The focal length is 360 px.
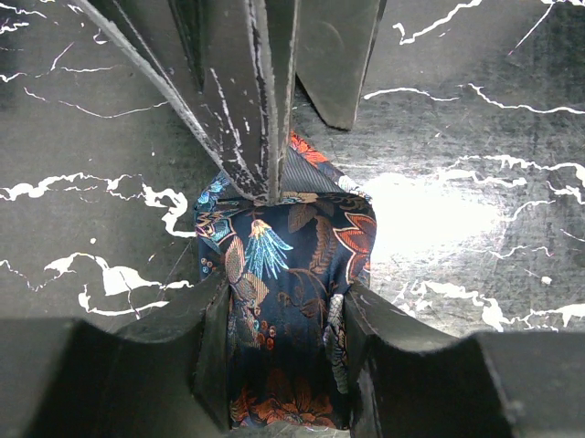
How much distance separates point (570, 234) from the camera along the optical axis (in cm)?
16.5

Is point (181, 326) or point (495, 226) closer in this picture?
point (181, 326)

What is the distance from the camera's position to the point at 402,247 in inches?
6.54

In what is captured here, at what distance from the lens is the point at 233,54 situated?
81 mm

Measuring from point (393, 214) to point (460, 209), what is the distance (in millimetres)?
32

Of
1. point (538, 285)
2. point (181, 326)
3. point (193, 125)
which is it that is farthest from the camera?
point (538, 285)

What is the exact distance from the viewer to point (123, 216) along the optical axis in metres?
0.168

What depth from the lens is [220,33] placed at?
80mm

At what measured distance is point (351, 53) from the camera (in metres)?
0.147

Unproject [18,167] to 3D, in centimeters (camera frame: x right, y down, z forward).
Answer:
(-13.2, -2.6, 16.9)

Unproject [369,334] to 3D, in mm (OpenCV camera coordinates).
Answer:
(16, 23, 74)

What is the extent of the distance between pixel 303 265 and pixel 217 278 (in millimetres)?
28

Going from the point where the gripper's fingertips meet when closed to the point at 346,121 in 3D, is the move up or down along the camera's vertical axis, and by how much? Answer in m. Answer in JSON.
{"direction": "up", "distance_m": 0.065}

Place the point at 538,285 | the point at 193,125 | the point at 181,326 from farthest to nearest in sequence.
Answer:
the point at 538,285
the point at 193,125
the point at 181,326

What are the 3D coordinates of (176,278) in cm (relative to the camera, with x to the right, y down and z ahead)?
(-5.5, 2.6, 16.7)

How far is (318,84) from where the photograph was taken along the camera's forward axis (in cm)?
15.8

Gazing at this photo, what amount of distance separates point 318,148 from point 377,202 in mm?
37

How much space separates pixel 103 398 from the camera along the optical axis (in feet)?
0.098

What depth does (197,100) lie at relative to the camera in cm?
9.2

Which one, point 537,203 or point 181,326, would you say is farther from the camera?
point 537,203

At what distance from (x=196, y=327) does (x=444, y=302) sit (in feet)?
0.420

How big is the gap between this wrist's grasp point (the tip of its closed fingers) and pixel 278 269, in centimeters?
3.8

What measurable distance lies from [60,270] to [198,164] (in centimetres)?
8.3

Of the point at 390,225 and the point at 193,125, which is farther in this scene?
the point at 390,225

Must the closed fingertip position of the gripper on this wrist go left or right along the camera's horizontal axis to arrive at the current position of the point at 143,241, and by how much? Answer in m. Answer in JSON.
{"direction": "left", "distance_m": 0.069}

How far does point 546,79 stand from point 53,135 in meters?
0.237

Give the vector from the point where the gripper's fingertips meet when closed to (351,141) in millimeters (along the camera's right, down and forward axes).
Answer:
(29, -57, 18)
